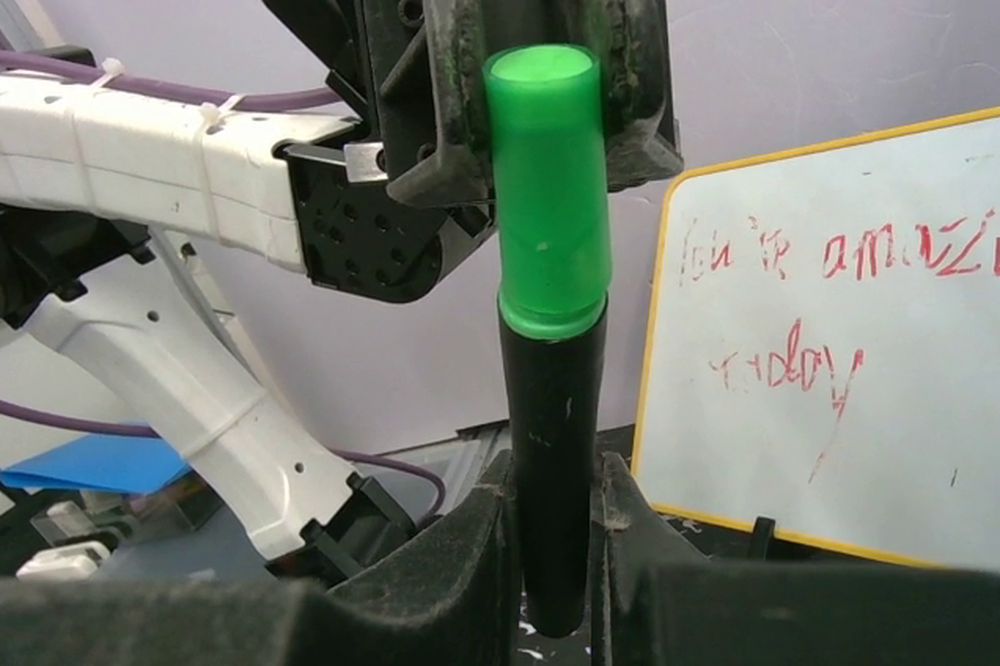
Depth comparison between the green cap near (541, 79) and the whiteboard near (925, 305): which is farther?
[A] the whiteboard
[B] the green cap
[A] the whiteboard
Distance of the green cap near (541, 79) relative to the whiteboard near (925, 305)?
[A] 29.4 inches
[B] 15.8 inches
[B] 15.8 inches
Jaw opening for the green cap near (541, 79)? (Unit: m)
0.014 meters
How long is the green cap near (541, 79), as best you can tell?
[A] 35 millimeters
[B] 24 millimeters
[A] 35 millimeters
